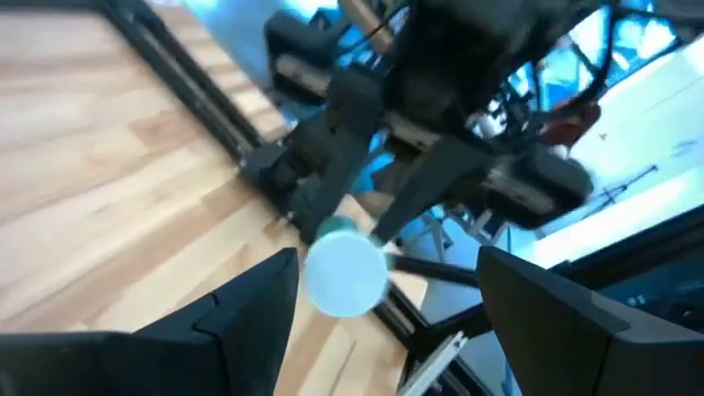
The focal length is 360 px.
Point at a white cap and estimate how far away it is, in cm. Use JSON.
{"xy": [345, 273], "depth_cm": 11.1}
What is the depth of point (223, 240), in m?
0.47
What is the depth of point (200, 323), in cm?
6.2
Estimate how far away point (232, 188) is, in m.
0.53
